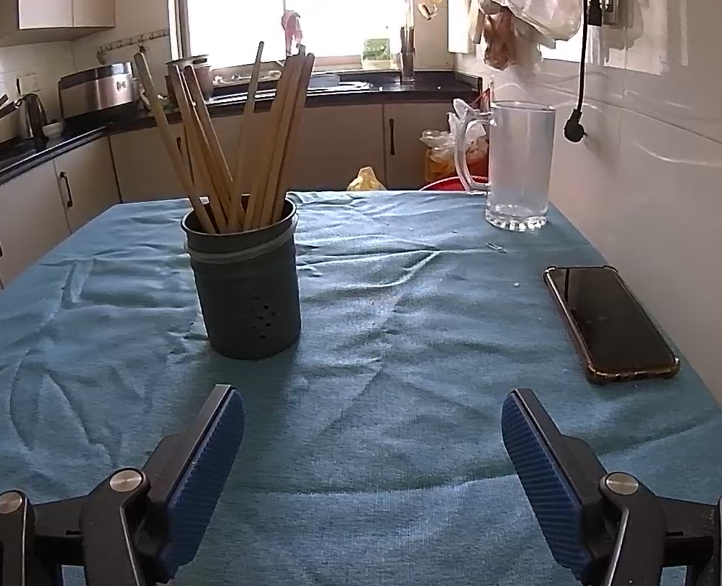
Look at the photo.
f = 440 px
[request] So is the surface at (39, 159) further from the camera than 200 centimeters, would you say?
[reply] No
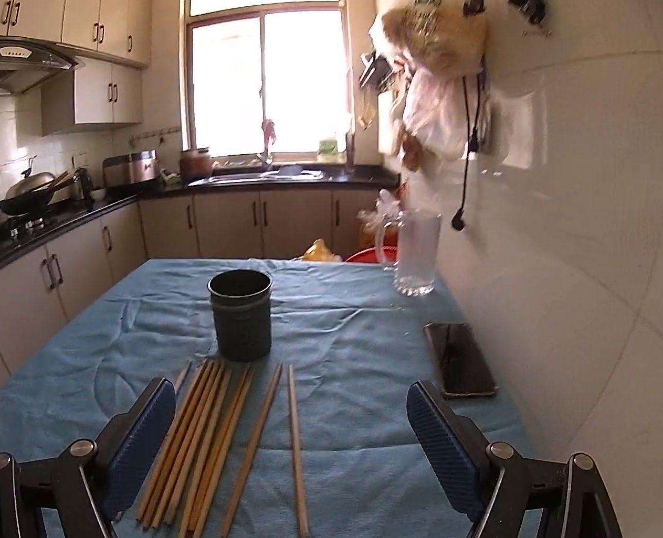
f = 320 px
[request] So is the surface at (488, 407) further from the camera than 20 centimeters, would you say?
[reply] Yes
